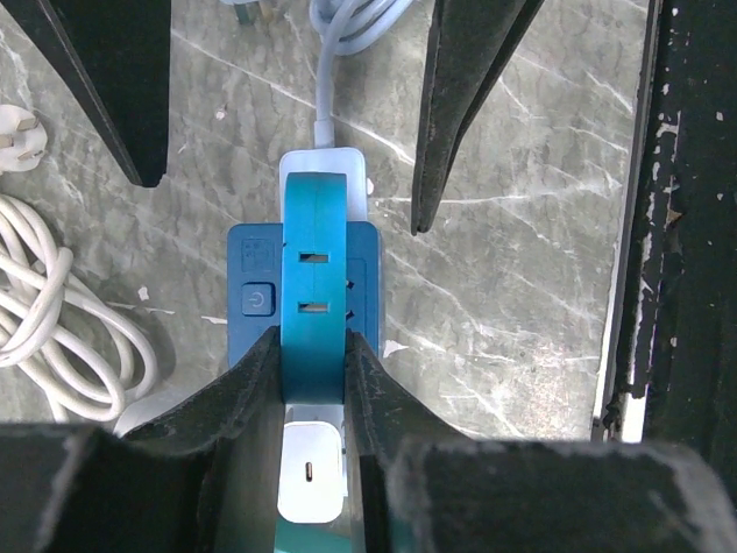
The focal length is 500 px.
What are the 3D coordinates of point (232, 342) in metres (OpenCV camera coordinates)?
(-0.053, 0.026, 0.192)

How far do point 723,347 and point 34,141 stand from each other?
38.2cm

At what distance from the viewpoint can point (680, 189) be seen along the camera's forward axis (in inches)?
10.61

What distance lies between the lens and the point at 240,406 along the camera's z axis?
8.7 centimetres

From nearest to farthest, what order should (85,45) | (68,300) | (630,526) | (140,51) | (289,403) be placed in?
(630,526) → (289,403) → (85,45) → (140,51) → (68,300)

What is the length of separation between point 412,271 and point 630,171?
12.5cm

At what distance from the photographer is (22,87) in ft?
0.951

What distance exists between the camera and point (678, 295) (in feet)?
0.880

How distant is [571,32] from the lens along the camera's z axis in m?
0.275

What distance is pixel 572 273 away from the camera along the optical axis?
0.892 feet

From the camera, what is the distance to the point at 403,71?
0.279m

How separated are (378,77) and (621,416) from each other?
0.732ft

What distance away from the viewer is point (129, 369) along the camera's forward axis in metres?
0.273

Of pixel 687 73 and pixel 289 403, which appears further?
pixel 687 73

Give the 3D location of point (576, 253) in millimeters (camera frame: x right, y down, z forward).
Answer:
(110, -12, 272)

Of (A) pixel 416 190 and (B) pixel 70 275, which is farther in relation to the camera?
(B) pixel 70 275

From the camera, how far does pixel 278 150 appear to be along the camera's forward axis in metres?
0.281

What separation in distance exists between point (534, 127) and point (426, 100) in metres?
0.181

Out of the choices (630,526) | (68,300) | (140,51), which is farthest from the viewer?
(68,300)

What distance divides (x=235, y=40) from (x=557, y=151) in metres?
0.190

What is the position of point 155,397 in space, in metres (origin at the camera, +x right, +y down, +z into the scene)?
(-0.095, 0.054, 0.218)

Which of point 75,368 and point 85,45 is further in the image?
point 75,368

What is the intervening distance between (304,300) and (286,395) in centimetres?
3.6
